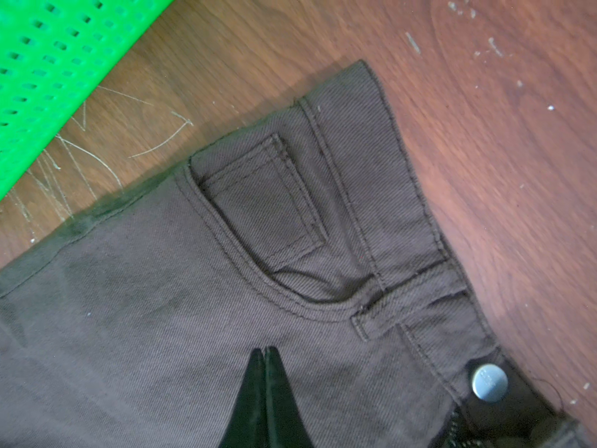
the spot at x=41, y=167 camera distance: 6 inches.
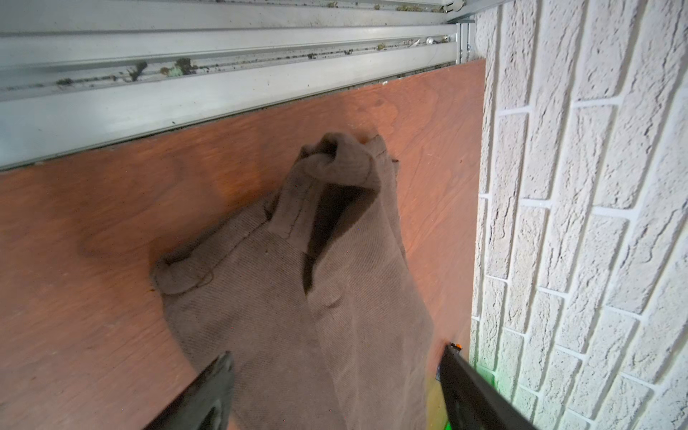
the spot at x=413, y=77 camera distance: 10 inches.
